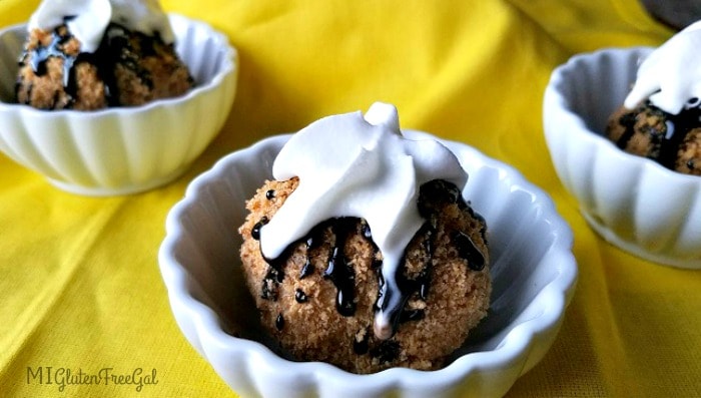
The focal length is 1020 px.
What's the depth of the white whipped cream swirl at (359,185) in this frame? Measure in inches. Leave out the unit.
10.4
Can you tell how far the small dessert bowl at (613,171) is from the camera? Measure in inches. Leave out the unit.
12.5
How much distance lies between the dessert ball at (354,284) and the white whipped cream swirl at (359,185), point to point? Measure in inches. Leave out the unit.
1.0
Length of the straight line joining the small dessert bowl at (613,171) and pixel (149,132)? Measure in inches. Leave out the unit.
6.1
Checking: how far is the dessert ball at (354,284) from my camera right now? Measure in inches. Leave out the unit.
10.3
